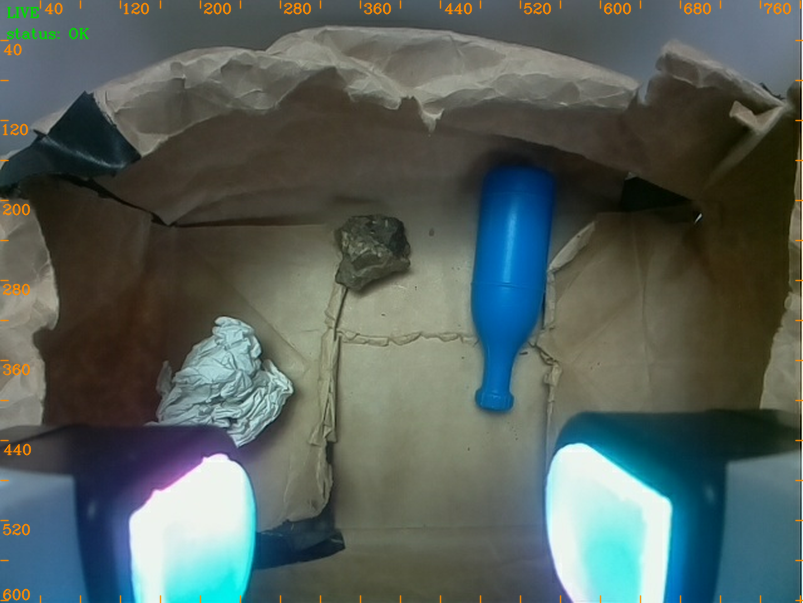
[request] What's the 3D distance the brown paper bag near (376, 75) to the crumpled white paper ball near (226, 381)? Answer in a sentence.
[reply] The crumpled white paper ball near (226, 381) lies at a distance from the brown paper bag near (376, 75) of about 0.129m.
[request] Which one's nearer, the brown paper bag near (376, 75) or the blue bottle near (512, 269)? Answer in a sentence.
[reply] Comparing the brown paper bag near (376, 75) and the blue bottle near (512, 269), the smaller distance from the camera belongs to the brown paper bag.
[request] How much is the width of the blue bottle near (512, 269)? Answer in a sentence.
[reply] A grasp on the blue bottle near (512, 269) requires a jaw opening of about 0.032m.
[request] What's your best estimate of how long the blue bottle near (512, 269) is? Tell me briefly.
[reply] The estimated length of the blue bottle near (512, 269) is 0.112m.
